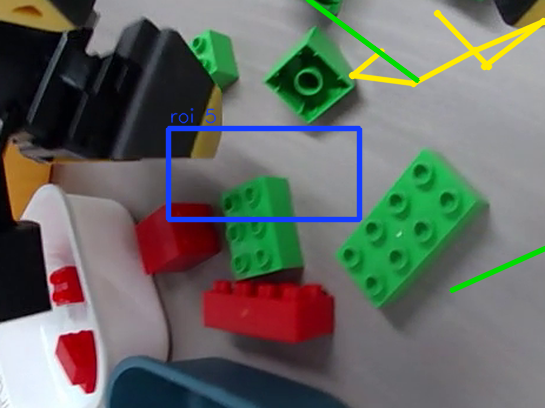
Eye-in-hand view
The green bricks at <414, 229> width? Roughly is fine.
3 cm.
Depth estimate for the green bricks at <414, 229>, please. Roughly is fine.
20 cm.
